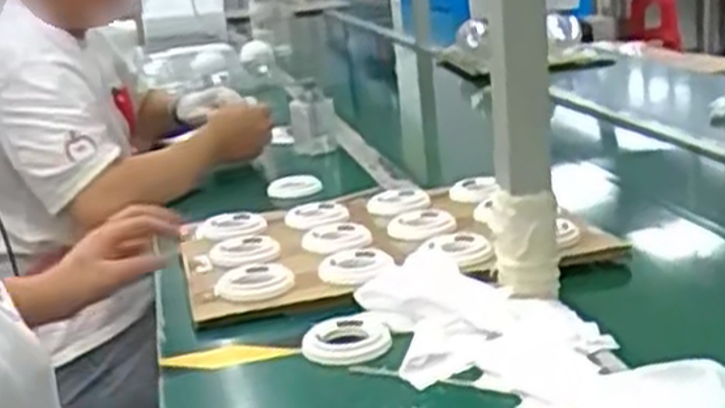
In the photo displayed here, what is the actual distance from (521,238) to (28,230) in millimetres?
864

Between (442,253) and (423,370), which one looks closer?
(423,370)

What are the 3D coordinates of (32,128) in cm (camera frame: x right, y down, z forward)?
(-45.6, -10.4, 142.8)

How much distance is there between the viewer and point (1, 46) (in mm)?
1537

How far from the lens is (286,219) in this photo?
49.79 inches

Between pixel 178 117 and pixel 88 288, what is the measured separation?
0.90 meters

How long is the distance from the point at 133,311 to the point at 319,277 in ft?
1.97

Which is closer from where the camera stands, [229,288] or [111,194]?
[229,288]

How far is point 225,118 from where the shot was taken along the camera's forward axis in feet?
5.46

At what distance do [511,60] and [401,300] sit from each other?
23.0cm

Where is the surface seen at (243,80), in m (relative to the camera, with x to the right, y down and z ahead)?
(-0.326, -0.338, 2.825)

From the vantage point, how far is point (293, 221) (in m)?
1.26

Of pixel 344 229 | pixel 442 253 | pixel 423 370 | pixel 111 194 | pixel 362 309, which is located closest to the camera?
pixel 423 370

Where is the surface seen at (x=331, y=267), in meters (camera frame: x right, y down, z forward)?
(-0.032, 0.064, 1.041)

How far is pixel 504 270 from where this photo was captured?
0.92 meters

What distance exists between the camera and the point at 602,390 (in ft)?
2.43

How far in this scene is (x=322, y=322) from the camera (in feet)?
2.99

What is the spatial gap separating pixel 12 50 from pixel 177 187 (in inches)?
12.25

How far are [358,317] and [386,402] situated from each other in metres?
0.15

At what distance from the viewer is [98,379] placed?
5.126 feet

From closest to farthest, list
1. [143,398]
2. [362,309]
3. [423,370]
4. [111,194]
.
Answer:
[423,370]
[362,309]
[111,194]
[143,398]

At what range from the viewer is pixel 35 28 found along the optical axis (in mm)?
1477

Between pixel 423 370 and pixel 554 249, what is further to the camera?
pixel 554 249
